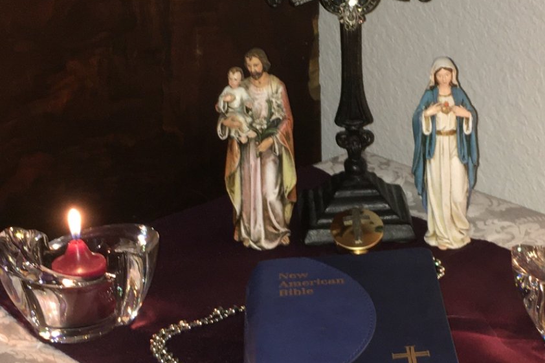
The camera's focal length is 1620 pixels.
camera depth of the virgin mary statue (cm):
94.3
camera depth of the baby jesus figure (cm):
93.7
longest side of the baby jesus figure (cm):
4.3
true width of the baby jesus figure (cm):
2.0
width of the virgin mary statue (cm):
3.7
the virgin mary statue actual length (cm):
11.3
